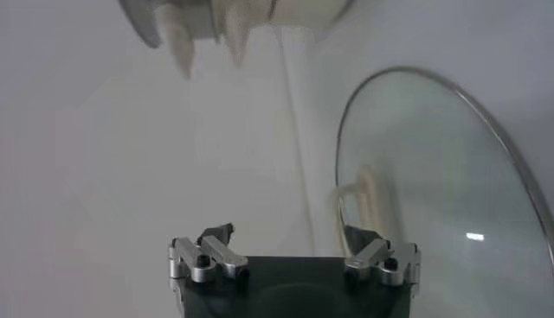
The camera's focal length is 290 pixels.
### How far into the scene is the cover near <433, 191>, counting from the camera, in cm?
Around 23.0 cm

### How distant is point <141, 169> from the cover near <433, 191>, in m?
Around 0.543 m

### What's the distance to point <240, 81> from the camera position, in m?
Around 0.610 m

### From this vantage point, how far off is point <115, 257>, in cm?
Around 58.0 cm

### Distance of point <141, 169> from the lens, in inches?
Around 23.1 in

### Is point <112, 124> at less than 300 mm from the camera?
No

